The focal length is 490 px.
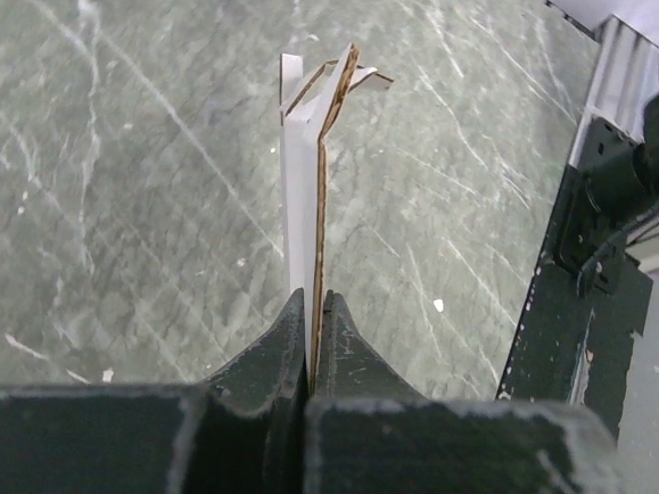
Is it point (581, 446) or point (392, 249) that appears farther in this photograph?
point (392, 249)

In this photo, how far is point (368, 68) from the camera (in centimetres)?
44.8

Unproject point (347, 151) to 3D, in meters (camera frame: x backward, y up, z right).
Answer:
(-0.417, 0.081, 0.016)

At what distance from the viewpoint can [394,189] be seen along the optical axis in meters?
0.420

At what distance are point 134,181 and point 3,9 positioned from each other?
0.164 m

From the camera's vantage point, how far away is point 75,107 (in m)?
0.355

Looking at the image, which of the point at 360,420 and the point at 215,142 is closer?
the point at 360,420

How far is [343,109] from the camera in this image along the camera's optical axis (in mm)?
431

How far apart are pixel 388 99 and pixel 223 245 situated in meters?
0.211

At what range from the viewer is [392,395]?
7.3cm

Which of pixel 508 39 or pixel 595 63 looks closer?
pixel 508 39

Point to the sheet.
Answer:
(319, 173)

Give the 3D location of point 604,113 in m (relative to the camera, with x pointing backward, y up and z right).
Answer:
(-0.549, 0.153, 0.315)

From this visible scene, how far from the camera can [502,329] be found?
407 mm

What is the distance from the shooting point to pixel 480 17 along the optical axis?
535 mm

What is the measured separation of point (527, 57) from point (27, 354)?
0.544 meters

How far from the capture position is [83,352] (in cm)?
30.5

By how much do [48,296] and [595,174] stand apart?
0.477m
